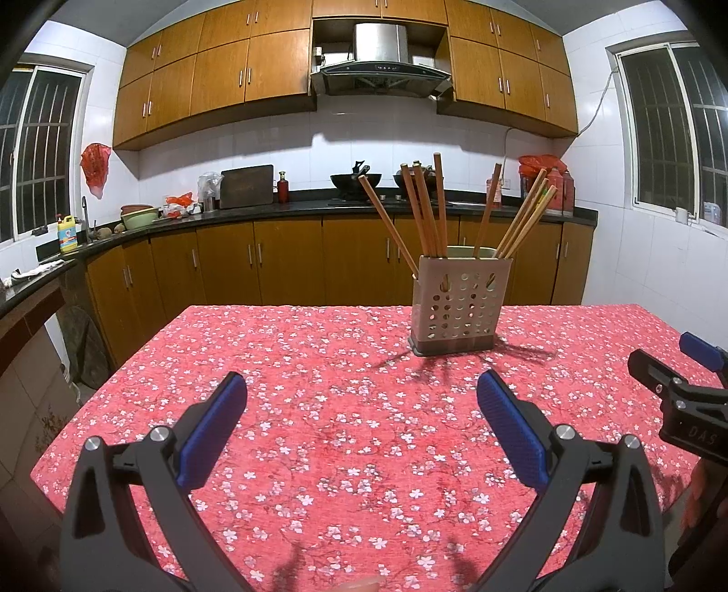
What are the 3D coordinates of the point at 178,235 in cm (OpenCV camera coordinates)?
(-112.5, -37.4, 140.6)

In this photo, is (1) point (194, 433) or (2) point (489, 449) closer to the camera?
(1) point (194, 433)

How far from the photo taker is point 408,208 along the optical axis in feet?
4.76

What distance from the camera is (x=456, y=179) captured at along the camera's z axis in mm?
1939

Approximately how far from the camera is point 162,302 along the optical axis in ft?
5.06

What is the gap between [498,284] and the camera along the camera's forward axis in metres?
0.36

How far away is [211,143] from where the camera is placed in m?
1.73

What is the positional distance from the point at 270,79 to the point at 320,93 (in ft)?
1.50

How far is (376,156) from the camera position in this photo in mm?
1861

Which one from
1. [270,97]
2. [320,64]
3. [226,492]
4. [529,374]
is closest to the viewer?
[226,492]

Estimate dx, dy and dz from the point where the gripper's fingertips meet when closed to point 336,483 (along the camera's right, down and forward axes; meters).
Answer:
(-0.022, 0.126, 0.071)

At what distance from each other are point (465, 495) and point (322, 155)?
6.823ft

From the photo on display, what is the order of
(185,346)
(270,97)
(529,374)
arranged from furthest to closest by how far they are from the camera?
1. (270,97)
2. (185,346)
3. (529,374)

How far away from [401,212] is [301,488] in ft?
4.71

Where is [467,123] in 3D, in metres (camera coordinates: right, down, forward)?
(0.827, -1.363, 1.781)

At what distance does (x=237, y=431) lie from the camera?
250 millimetres

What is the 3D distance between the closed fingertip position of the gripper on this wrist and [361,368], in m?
0.24

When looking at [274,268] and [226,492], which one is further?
[274,268]

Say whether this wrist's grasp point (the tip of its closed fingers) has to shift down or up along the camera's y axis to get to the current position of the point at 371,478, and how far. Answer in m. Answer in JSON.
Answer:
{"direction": "down", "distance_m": 0.124}

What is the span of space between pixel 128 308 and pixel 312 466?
162.4 centimetres

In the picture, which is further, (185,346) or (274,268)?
(274,268)

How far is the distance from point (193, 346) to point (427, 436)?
14.98 inches

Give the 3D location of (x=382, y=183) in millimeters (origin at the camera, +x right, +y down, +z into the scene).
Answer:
(143, -830, 1932)

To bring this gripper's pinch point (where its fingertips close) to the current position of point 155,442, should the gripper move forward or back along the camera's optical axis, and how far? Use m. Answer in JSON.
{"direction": "back", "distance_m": 0.074}

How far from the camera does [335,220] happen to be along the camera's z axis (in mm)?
1453

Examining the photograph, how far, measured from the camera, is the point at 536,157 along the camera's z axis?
1.79 m

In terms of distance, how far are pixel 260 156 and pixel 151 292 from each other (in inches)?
48.81
